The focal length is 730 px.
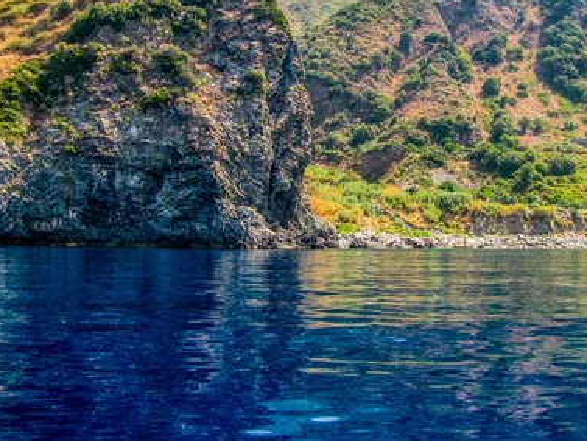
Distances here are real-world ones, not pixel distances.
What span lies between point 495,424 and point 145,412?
4.40m

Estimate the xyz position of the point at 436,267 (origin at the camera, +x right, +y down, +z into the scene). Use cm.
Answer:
(837, 273, 4221)

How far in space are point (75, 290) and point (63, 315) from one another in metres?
6.59

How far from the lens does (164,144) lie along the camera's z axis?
214 feet

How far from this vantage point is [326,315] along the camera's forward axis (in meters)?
19.6

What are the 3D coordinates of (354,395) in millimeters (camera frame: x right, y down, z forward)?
(883, 2503, 10618)

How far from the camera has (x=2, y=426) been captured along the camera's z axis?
29.5ft

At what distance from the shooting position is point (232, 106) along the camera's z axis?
6910cm

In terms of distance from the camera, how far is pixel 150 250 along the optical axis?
58.3m

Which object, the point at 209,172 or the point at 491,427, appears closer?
the point at 491,427

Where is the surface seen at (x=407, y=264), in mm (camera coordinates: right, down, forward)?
(7212, 2757, 45949)

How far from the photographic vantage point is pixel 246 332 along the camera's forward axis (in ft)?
53.9

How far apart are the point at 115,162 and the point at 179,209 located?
22.4ft

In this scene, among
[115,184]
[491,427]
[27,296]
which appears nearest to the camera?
[491,427]

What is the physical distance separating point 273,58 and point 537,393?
65.7 metres

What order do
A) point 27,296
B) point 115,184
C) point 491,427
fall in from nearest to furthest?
1. point 491,427
2. point 27,296
3. point 115,184

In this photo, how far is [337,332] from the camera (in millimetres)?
16532

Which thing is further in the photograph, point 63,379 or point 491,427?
point 63,379

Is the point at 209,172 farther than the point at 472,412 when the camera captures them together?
Yes

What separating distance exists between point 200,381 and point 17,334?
628 centimetres

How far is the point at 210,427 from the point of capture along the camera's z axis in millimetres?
8858

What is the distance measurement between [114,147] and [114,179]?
116 inches

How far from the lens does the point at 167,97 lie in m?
66.4
